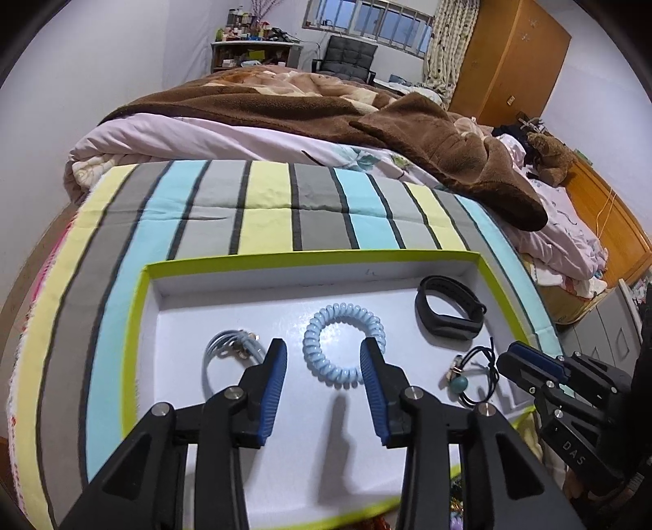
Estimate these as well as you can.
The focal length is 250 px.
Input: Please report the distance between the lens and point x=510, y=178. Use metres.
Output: about 0.394 metres
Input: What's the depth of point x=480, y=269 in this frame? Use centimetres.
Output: about 20.6 centimetres
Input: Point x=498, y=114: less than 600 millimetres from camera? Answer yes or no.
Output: no
